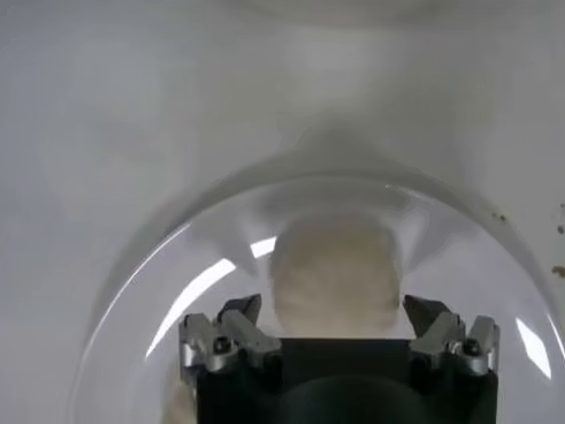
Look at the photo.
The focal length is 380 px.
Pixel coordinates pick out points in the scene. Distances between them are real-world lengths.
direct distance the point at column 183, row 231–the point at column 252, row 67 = 4.6 inches
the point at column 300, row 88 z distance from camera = 10.0 inches
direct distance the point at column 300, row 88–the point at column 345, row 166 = 2.4 inches
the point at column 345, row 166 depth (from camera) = 9.9 inches
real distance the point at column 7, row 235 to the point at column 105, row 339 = 3.7 inches
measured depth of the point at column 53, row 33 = 10.3 inches
